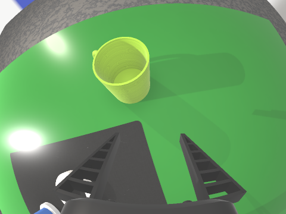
Q: the depth at the mug at x=123, y=68?
A. 0.49 m B. 0.28 m
A: B
Q: What's the distance to the surface at x=136, y=135 from the camera position?
A. 0.09 m B. 0.15 m C. 0.27 m
A: C
Q: How far off is the surface at x=245, y=88 from whoever took this picture?
A. 0.27 m B. 0.14 m
A: A
Q: How far away from the viewer does the surface at x=180, y=187 sit?
A. 0.24 m B. 0.15 m C. 0.09 m
A: A
Q: distance from camera to the surface at x=270, y=25?
A. 1.92 m B. 0.32 m C. 1.06 m D. 0.58 m
A: B
Q: What's the camera's distance to the surface at x=258, y=41?
A. 0.73 m B. 0.46 m C. 0.30 m
A: C
Q: Is the surface at x=256, y=49 set back farther from the camera than the surface at x=243, y=167?
A. Yes B. No
A: A
Q: Not the pixel distance, the real one: how far is the surface at x=270, y=25 from the mug at x=123, y=68?
A. 0.18 m B. 1.67 m C. 0.38 m D. 0.79 m
A: D
